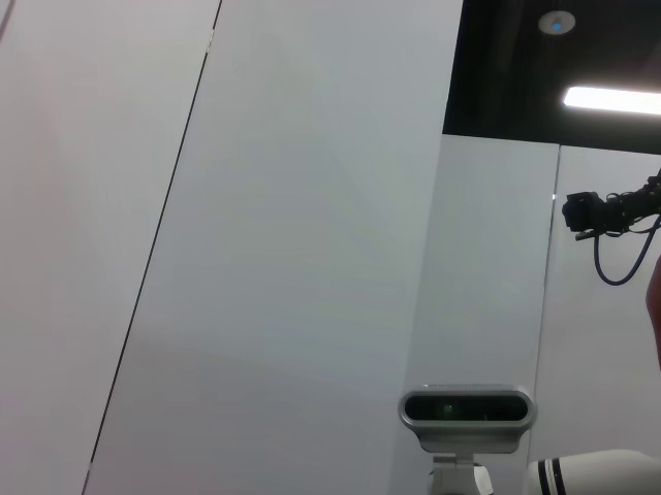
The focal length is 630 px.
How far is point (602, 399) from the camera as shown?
1285 millimetres

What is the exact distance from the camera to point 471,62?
3866 millimetres

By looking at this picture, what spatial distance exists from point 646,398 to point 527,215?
0.46m

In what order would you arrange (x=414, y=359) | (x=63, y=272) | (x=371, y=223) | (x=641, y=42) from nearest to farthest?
(x=63, y=272) < (x=371, y=223) < (x=414, y=359) < (x=641, y=42)

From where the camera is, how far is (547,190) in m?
1.49

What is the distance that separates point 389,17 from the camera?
1001 millimetres

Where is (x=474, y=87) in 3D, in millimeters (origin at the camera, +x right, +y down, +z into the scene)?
(959, -1051, 4032)

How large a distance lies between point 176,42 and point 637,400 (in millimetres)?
1103

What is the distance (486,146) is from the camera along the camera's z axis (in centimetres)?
156.7

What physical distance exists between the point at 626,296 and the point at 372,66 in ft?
2.61

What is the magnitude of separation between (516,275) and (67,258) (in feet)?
3.35

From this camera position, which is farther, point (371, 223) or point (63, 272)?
point (371, 223)

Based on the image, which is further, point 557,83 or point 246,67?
point 557,83

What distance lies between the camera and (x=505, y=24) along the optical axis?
357.2cm

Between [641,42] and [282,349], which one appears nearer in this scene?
[282,349]

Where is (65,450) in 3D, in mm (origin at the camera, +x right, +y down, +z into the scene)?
(-278, 215, 684)

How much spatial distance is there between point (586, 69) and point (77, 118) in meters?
4.03

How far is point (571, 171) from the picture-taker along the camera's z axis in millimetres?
1505

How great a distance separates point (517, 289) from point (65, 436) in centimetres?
99.9

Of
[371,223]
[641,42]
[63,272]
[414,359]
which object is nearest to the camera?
[63,272]

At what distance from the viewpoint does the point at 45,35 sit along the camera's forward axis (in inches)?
22.47

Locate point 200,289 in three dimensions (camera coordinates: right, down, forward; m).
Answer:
(-0.158, 0.049, 0.810)

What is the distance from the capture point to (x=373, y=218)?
0.86 m
